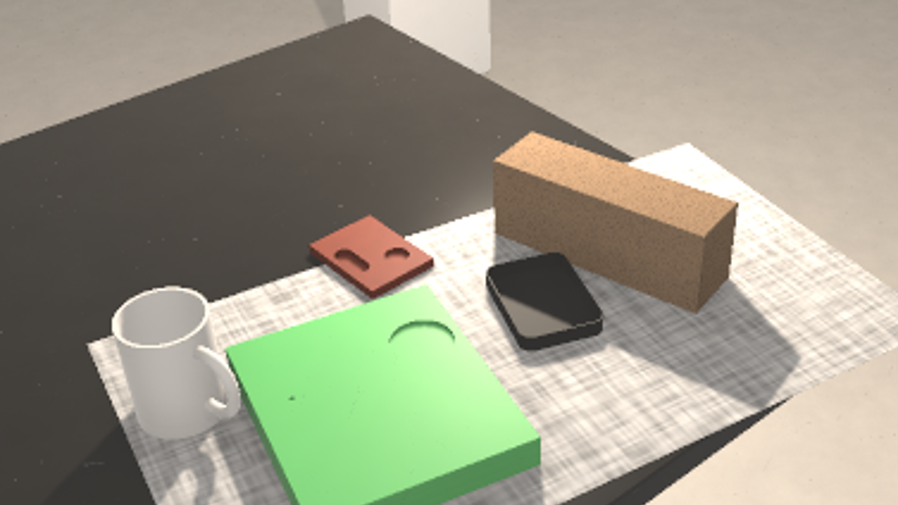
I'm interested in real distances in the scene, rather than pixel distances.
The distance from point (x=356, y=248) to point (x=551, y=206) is 18.5 centimeters.
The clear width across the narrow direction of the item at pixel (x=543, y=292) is 7.2 centimeters.
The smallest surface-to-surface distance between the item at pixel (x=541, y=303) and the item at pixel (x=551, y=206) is 0.8 centimeters.
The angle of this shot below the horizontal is 36°.
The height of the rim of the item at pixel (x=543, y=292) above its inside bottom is 1.4 centimeters.
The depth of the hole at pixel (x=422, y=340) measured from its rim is 0.4 centimeters.
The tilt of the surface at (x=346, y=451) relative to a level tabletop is 0°.
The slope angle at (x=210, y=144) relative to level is 0°.
